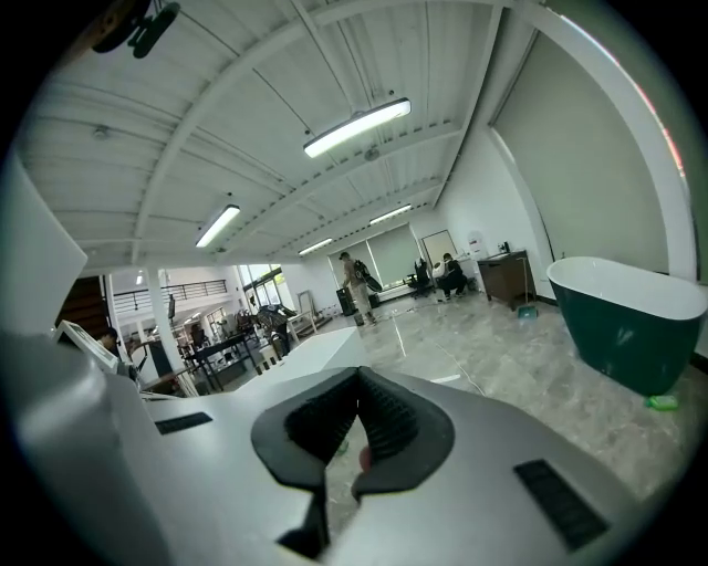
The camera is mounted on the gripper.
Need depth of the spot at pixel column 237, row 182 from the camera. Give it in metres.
1.771

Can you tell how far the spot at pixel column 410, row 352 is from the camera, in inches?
80.3

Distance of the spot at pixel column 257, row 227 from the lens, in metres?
2.765

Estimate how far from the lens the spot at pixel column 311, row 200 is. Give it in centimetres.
299.6

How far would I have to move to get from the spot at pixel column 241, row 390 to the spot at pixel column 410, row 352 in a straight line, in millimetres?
1902

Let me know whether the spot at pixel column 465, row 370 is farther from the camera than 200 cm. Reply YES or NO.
NO.

